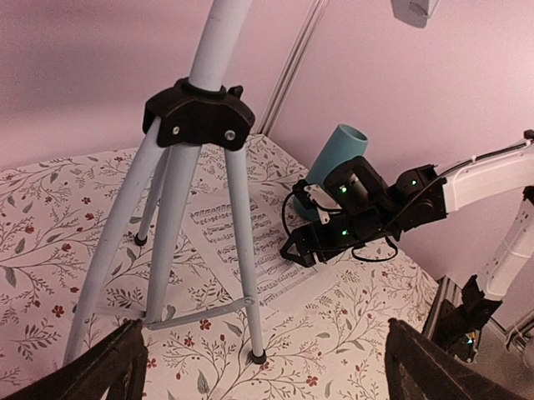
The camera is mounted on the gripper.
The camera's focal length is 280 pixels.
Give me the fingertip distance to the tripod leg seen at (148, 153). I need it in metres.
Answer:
Close to 0.104 metres.
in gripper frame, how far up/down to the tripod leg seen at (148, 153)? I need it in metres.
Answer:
Shift 0.048 metres up.
